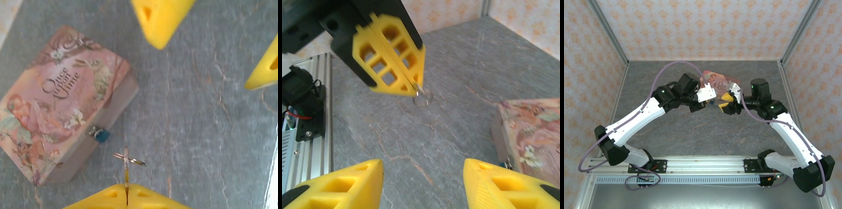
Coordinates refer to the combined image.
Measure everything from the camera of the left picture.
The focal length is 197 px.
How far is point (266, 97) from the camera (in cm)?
32.0
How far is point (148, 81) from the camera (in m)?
0.39
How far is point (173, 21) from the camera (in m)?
0.10
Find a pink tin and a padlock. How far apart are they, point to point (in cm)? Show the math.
Pink tin: pixel (57, 100), depth ≈ 33.1 cm
Padlock: pixel (101, 134), depth ≈ 34.6 cm
Offset across the image ≈ 9.2 cm
Depth offset = 34.6 − 33.1 = 1.5 cm
Straight-line distance = √(offset across the image² + depth offset²) = √(9.2² + 1.5²) = 9.3 cm
